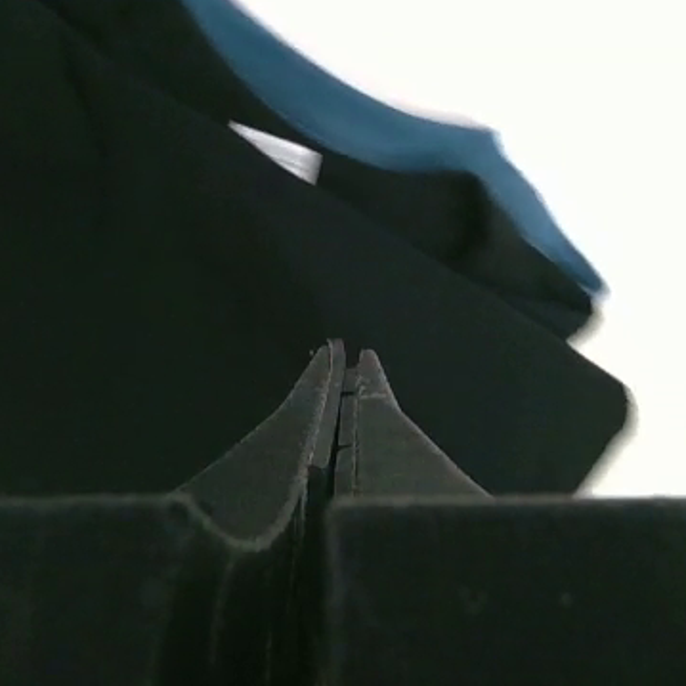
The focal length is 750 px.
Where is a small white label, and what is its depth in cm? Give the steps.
Pixel: (291, 155)
Edge pixels: (232, 127), (317, 169)
Apparent span = √((317 − 232)² + (169 − 127)²) = 95 px
Physical span ≈ 3.2 cm
Depth = focal length × physical span / apparent span = 750 × 3.2 / 95 = 25.3 cm
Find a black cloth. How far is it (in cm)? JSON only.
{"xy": [31, 262], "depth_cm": 22.6}
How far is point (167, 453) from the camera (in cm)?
24.2
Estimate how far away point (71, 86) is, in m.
0.224
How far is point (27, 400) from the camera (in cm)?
22.7
